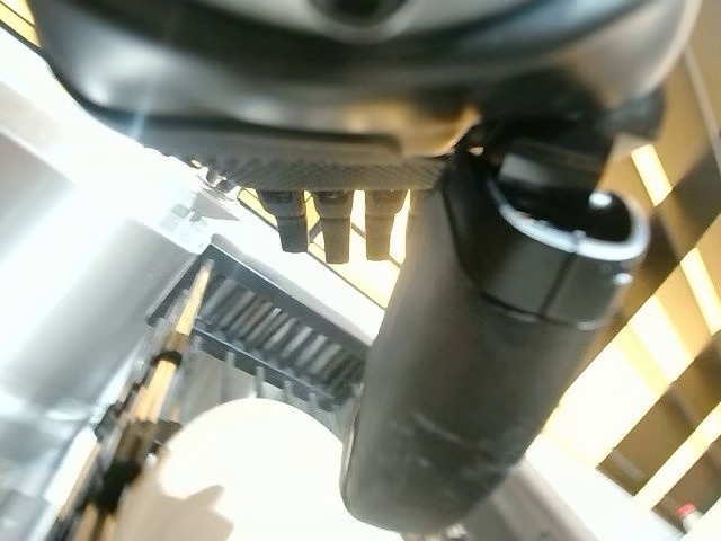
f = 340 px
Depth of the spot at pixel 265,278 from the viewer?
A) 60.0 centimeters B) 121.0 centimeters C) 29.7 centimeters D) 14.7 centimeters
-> C
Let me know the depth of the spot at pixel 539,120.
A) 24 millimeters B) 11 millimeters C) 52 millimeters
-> C
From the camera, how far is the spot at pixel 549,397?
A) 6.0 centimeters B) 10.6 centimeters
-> A
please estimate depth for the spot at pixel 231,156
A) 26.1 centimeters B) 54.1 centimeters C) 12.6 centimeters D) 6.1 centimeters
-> D
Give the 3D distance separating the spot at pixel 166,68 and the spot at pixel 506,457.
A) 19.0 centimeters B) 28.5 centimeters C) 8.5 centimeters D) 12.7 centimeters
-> C
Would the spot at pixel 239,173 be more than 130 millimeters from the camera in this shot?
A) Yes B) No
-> B
